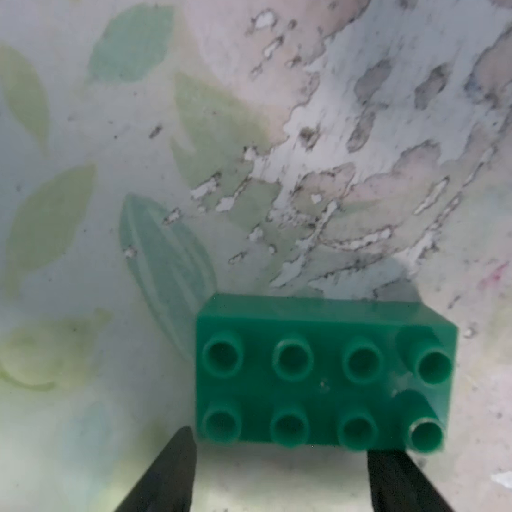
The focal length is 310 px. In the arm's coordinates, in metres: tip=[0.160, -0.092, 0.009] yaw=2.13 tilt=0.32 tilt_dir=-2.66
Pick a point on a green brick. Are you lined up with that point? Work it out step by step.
Green brick: at (313, 372)
Where the gripper would land: (281, 427)
Offset right in the picture ≈ 0.008 m
Offset up in the picture ≈ 0.027 m
Picture right, in the arm's axes = (cos(yaw), sin(yaw)) = (cos(2.13), sin(2.13)) = (-0.531, 0.848)
Picture up, in the arm's axes = (-sin(yaw), cos(yaw)) = (-0.848, -0.531)
Move = offset right × picture right + offset up × picture up = 0.008 × (-0.531, 0.848) + 0.027 × (-0.848, -0.531) = (-0.027, -0.008) m
Goal = tip + move = (0.160, -0.092) + (-0.027, -0.008) = (0.133, -0.100) m
Distance to move = √((-0.027)² + (-0.008)²) = 0.028 m
Lined up (within 0.02 m)? 0.028 ≥ 0.02, so no
